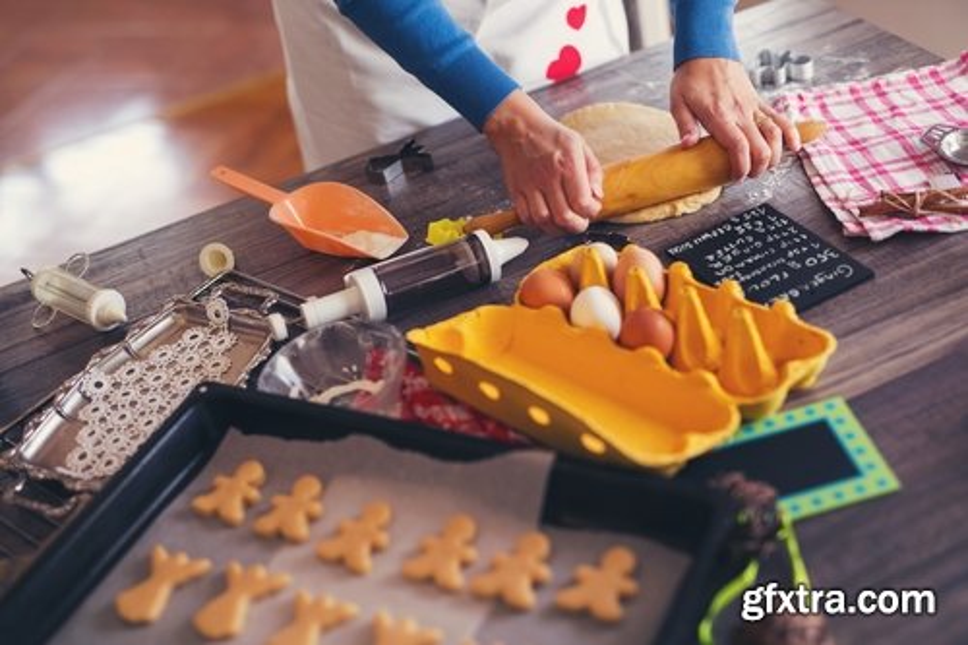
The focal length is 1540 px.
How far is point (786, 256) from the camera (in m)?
1.264
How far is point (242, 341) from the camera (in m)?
1.287
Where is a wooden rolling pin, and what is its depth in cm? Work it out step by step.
Pixel: (655, 179)
Edges: (465, 229), (825, 128)
Size in the image = √((825 − 465)² + (229 − 128)²) = 374 px
Real size ≈ 31.9 cm
Depth = focal length × real size ÷ size in the image = 1540 × 31.9 ÷ 374 = 131.4 cm
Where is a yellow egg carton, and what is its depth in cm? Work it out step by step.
Pixel: (574, 386)
Edges: (407, 336), (732, 432)
Size in the image = √((732 − 407)² + (432 − 336)²) = 339 px
Real size ≈ 25.2 cm
Depth = focal length × real size ÷ size in the image = 1540 × 25.2 ÷ 339 = 114.5 cm
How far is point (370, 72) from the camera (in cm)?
156.8
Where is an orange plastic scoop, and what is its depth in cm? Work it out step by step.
Pixel: (326, 215)
Edges: (211, 175), (403, 243)
Size in the image = √((403 − 211)² + (243 − 175)²) = 204 px
Real size ≈ 18.5 cm
Depth = focal length × real size ÷ size in the image = 1540 × 18.5 ÷ 204 = 139.7 cm
